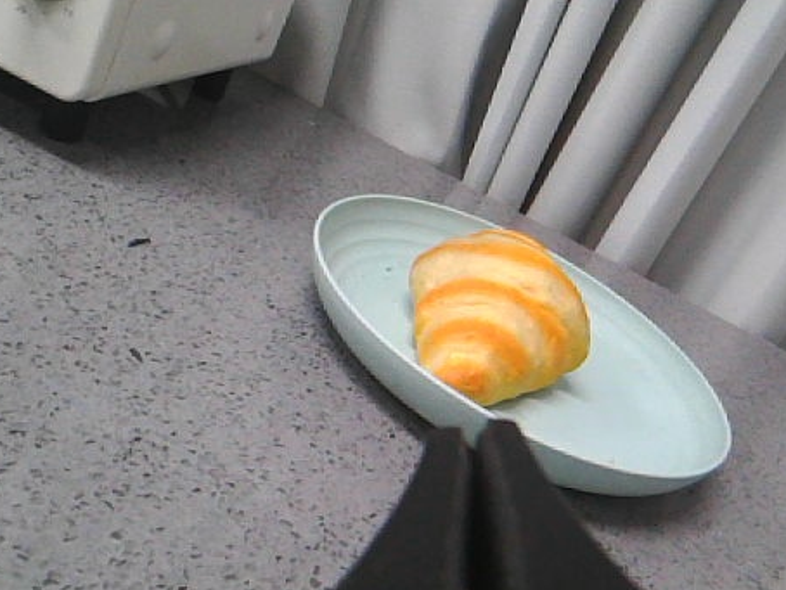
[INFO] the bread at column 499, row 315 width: 7.7 centimetres
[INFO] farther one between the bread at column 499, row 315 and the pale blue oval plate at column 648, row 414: the pale blue oval plate
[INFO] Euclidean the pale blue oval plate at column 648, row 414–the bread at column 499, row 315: 11.2 centimetres
